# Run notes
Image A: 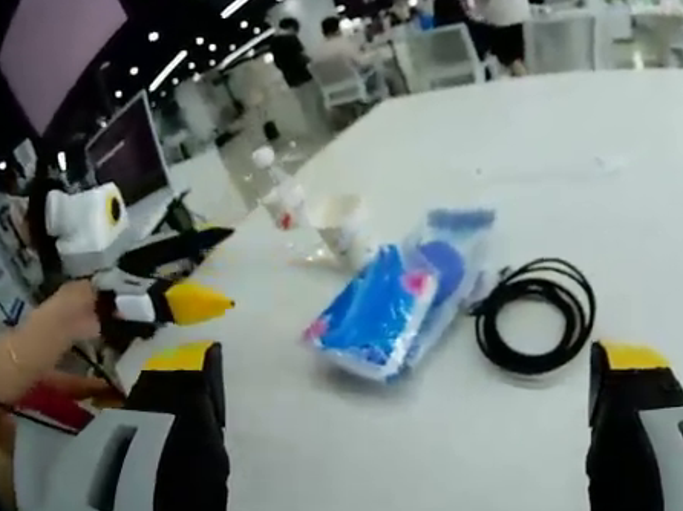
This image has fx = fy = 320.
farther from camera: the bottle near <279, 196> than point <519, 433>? yes
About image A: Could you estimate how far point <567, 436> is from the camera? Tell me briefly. Maybe 16.5 cm.
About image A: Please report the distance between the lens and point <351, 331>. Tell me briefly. 27.6 cm or so.
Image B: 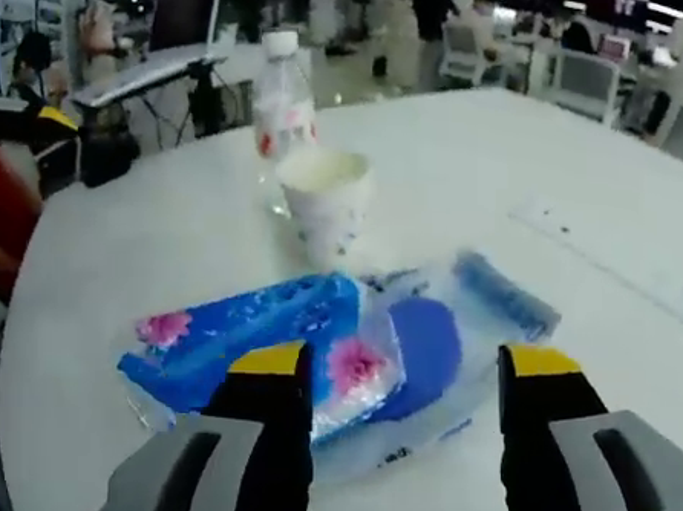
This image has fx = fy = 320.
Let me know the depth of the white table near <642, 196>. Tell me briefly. Roughly 31.1 cm.
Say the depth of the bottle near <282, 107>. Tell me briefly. Somewhere near 25.1 cm.
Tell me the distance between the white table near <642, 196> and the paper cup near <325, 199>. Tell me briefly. About 44.9 cm apart.
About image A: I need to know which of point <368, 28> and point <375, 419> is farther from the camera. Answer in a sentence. Point <368, 28> sits farther back.
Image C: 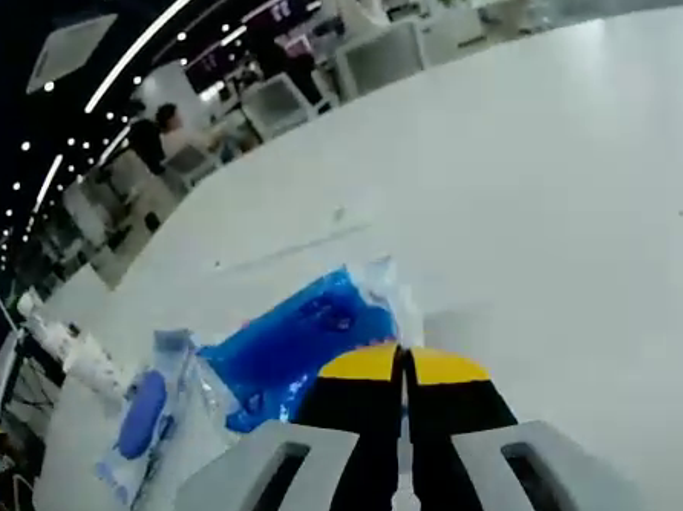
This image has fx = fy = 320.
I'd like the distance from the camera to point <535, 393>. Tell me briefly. Around 13.1 cm.
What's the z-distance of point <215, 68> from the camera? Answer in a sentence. I'd say 276.9 cm.
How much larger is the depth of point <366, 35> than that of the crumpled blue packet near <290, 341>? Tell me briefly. Approximately 97.4 cm.
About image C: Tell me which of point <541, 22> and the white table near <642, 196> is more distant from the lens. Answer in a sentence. Point <541, 22> is deeper.
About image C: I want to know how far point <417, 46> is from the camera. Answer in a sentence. It's 122.5 cm away.
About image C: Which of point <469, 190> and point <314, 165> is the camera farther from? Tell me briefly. Farther: point <314, 165>
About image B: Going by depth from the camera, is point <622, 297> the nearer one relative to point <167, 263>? yes
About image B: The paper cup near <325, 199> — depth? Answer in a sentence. The paper cup near <325, 199> sits about 20.9 cm away.
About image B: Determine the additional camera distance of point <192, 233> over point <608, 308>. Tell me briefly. Approximately 11.4 cm.
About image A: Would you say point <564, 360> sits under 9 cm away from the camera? no
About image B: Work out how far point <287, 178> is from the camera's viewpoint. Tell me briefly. Roughly 23.6 cm from the viewpoint.
